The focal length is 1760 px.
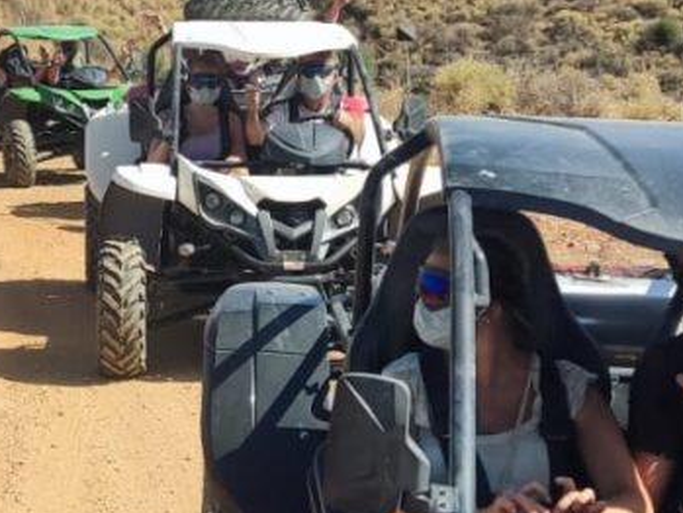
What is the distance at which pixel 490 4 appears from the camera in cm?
3874

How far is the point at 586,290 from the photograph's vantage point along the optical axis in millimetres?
5124

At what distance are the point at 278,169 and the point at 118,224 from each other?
2.95 feet

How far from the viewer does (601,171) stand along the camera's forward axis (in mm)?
3609

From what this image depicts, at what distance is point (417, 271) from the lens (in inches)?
159

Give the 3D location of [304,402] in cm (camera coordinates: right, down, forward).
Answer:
(-10, 38, 461)

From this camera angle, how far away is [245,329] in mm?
4735

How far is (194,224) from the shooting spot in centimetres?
922

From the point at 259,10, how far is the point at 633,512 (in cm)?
1058

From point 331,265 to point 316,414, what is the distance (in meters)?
4.34

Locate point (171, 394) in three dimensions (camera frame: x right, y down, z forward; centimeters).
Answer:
(-84, 68, 867)

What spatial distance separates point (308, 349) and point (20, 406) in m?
4.00

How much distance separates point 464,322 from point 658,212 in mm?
426

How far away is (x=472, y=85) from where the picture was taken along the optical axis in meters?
24.2

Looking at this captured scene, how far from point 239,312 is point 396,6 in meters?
36.0

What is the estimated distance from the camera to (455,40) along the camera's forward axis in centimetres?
3669

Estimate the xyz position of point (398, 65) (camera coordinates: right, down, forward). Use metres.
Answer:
(1.04, -3.56, 32.81)

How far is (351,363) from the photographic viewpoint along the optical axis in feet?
13.5
